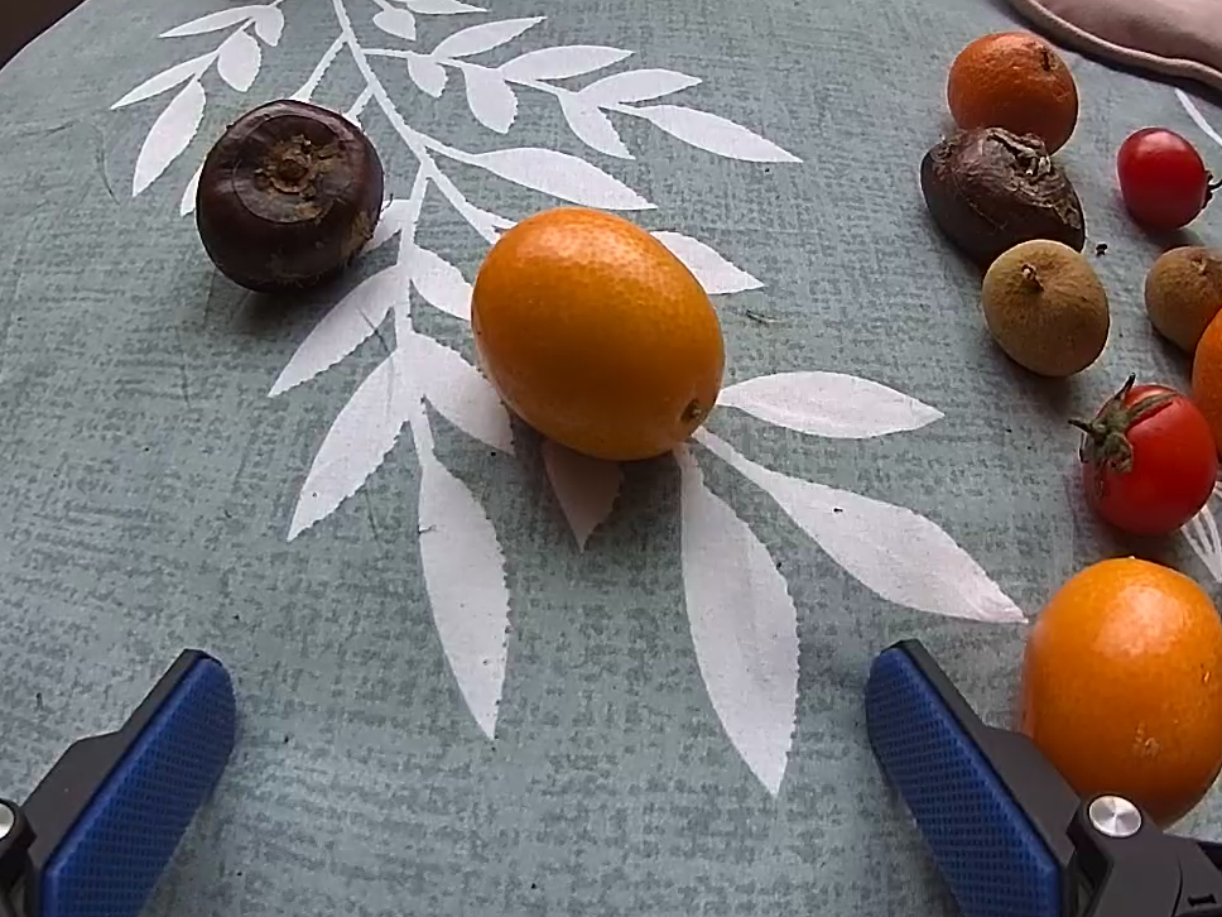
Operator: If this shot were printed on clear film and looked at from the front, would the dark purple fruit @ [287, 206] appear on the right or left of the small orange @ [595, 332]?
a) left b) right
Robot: a) left
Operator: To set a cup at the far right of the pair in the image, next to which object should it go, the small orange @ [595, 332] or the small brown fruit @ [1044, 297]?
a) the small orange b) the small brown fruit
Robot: b) the small brown fruit
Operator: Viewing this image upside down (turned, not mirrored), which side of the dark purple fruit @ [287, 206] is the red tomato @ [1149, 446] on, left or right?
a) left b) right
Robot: a) left
